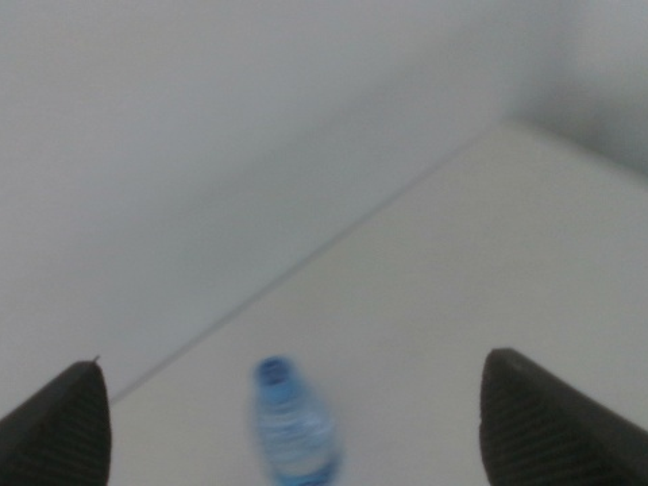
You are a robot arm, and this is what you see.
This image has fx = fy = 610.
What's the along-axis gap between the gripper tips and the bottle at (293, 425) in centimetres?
roughly 27.9 cm
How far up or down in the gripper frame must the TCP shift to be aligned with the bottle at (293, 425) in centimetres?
21.9 cm down
